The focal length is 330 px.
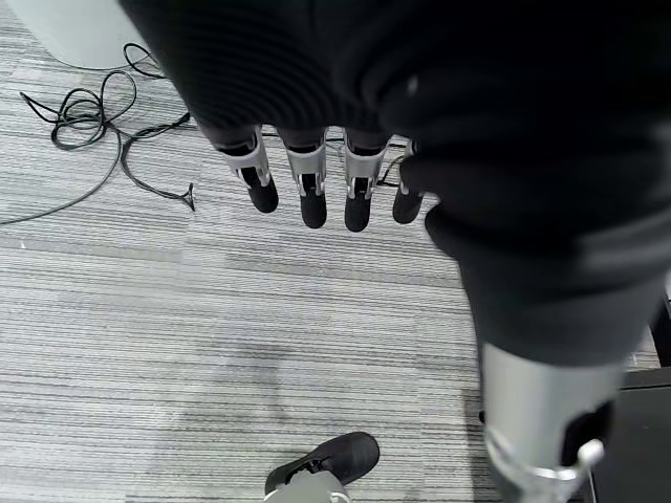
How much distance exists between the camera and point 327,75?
0.204 ft

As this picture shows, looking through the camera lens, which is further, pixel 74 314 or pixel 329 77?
pixel 74 314

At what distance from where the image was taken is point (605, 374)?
65 millimetres

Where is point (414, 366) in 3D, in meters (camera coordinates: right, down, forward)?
(0.125, 0.169, 0.578)

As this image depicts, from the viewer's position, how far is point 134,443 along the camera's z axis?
486 mm

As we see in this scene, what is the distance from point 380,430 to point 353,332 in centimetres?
16.2

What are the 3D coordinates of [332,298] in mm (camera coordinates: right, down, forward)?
(-19, 51, 598)

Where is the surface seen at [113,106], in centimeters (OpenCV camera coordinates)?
(-47.7, -34.1, 68.4)

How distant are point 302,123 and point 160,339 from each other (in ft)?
1.847

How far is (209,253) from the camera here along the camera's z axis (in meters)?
0.596

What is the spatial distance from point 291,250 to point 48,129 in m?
0.539

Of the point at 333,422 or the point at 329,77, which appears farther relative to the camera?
the point at 333,422

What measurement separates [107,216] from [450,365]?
676 millimetres

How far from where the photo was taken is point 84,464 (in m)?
0.469

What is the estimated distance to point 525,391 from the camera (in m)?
0.077

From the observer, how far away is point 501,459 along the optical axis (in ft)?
0.357

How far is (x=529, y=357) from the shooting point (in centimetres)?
6.7

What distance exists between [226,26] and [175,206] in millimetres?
638

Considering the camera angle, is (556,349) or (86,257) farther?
(86,257)

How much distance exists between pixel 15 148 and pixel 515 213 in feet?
2.954

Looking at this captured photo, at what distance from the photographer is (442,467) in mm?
536
